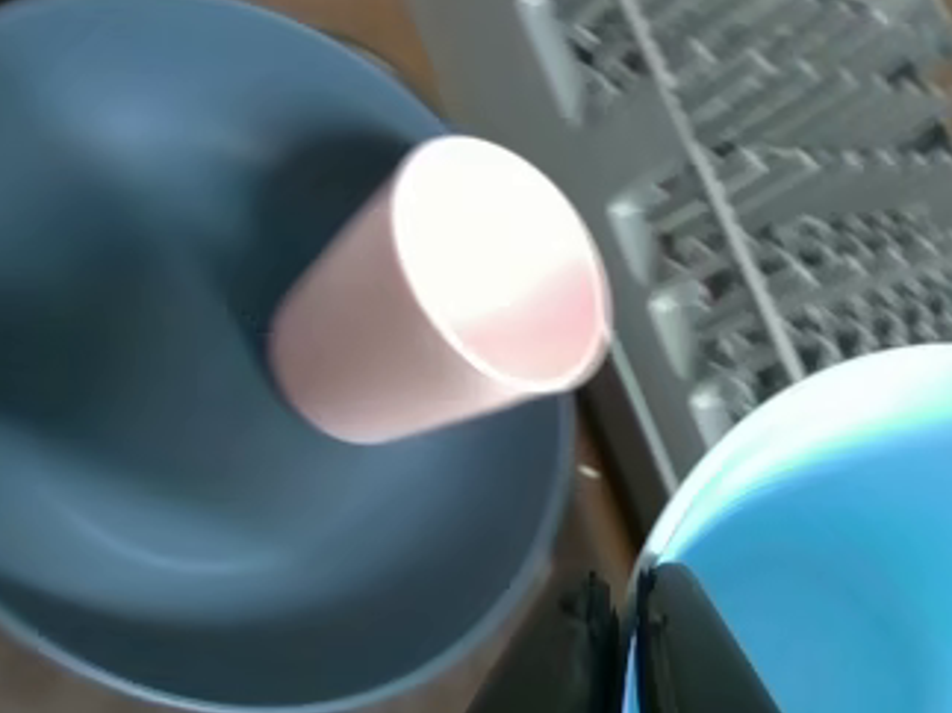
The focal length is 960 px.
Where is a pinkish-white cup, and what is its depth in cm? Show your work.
Position in the image: (470, 213)
Edges: (273, 331), (590, 238)
Apparent size = sqrt((590 - 273)^2 + (331 - 238)^2) = 330 px
Actual size ≈ 9.9 cm
Distance = focal length * actual size / apparent size = 960 * 9.9 / 330 = 28.8 cm
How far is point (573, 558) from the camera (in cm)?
35.3
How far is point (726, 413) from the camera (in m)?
0.363
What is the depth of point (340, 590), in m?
0.273
